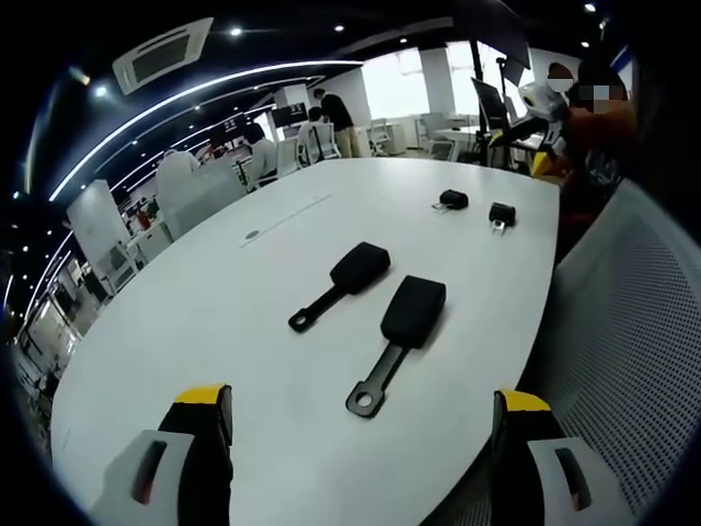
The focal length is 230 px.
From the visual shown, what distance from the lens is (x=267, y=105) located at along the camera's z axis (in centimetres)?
445.7

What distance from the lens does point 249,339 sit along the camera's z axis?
0.272 metres

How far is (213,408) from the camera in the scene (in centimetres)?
6.8

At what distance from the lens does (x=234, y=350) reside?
0.261 metres

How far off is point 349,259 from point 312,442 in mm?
226

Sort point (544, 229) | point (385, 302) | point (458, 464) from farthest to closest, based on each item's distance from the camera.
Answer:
point (544, 229), point (385, 302), point (458, 464)

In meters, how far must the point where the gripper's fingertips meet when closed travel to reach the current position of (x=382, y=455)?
0.094

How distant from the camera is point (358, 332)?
0.251 m

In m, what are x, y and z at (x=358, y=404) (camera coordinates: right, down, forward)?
(-0.002, 0.115, 0.187)

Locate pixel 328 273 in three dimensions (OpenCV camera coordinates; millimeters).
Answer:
(-48, -7, 343)

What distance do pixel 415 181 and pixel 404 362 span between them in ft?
1.702

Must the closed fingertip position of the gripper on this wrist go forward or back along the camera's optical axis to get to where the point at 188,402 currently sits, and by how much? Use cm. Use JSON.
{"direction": "back", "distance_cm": 4.9}

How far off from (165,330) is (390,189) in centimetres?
60.8

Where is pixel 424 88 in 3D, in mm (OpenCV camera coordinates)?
(1166, -3463, 3048)

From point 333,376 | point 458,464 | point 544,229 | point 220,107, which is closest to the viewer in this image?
point 458,464

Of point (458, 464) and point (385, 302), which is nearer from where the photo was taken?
point (458, 464)

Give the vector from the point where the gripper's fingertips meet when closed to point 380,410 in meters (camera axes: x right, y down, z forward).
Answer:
(0.014, 0.058, 0.065)

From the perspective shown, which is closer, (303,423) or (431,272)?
(303,423)

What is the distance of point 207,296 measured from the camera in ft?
1.204

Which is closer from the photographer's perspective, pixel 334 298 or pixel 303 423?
pixel 303 423

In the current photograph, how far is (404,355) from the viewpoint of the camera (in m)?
0.217

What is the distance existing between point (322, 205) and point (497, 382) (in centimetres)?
53.2

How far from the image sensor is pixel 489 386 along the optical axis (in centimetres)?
17.1

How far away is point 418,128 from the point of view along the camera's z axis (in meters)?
3.656

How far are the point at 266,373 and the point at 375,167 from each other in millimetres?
765

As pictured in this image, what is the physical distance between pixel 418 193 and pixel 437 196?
5.1cm

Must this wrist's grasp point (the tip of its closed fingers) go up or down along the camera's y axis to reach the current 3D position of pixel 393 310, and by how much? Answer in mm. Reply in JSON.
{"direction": "up", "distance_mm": 25}
